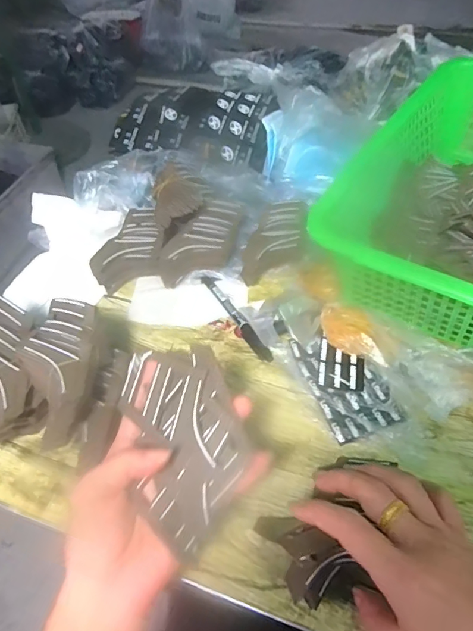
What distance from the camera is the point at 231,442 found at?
31.5cm

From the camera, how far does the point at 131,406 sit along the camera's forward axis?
333 millimetres

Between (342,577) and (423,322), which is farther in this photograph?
(423,322)

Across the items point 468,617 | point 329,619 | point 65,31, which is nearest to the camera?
point 468,617

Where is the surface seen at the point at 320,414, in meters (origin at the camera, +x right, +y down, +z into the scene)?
(0.076, 0.090, 0.427)

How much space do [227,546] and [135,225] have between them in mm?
337

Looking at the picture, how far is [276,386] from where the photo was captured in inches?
17.69

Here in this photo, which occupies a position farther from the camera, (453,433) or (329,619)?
(453,433)

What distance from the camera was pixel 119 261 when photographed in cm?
50.2

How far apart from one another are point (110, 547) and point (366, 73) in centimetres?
65.9

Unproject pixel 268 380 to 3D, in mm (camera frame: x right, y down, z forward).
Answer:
(30, 63, 454)

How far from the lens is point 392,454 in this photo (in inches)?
15.58

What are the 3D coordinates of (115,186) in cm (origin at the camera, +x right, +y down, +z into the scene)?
(-14.5, -15.4, 56.4)

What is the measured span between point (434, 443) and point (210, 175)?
14.77 inches

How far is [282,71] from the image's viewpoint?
760 millimetres

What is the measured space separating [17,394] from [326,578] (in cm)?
27.3

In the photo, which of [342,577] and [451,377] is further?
[451,377]

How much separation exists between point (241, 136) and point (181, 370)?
365mm

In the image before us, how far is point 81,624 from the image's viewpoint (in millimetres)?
275

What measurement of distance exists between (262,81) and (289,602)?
713 millimetres

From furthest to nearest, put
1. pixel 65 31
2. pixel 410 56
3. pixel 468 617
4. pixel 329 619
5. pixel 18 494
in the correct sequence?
pixel 65 31, pixel 410 56, pixel 18 494, pixel 329 619, pixel 468 617

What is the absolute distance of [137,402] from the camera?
0.332 metres

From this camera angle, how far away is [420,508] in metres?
0.287
